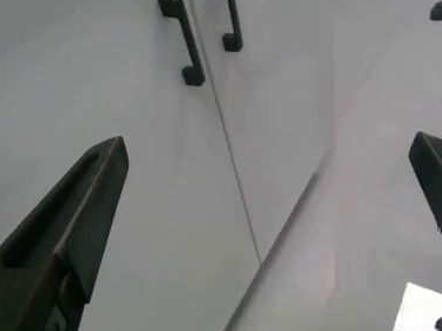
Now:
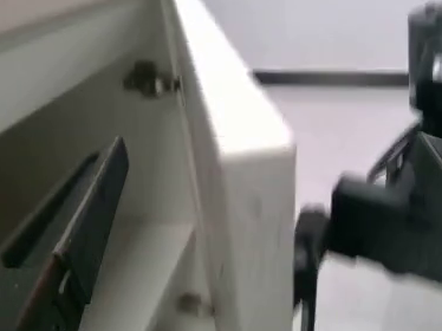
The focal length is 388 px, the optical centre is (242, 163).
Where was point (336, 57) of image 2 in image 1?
out of view
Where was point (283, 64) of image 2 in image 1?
out of view
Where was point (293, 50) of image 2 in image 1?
out of view
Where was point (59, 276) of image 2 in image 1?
on the gripper
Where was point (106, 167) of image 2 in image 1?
on the gripper
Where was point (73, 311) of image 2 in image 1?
on the gripper
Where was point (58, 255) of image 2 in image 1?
on the gripper
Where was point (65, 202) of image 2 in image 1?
on the gripper
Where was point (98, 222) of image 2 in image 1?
on the gripper
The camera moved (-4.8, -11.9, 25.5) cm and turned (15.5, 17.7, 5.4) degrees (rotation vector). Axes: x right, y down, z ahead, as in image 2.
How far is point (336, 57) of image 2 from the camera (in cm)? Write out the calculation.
Same point in image 1: out of view, so can't triangulate
Estimated depth: about 159.5 cm
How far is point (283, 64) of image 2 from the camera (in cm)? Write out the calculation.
Same point in image 1: out of view, so can't triangulate
Estimated depth: about 164.0 cm
